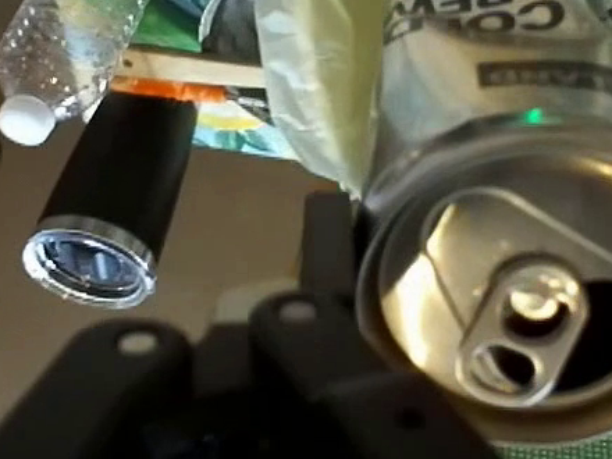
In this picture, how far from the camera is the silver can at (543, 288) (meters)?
Around 0.14 meters.
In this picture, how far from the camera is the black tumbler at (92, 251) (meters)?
Around 0.68 meters.
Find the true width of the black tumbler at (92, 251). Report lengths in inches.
3 inches wide.
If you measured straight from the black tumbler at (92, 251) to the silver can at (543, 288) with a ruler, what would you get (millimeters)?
Just about 582 millimeters.
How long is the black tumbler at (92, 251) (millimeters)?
I'd put the black tumbler at (92, 251) at 151 millimeters.
